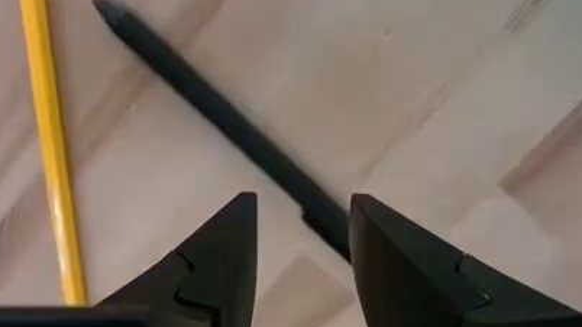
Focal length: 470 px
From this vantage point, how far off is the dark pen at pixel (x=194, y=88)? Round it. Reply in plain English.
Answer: 15 centimetres, roughly.
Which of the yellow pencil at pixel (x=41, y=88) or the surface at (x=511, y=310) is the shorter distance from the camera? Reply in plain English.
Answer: The surface at (x=511, y=310) is nearer.
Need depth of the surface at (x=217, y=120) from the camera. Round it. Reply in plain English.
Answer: The surface at (x=217, y=120) sits about 16 centimetres away.
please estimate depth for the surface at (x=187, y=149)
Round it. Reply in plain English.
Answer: It's about 16 centimetres away.
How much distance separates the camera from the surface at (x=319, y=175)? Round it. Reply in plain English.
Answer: Its depth is about 17 centimetres.
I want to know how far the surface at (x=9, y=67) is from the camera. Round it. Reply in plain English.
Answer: About 15 centimetres from the camera.
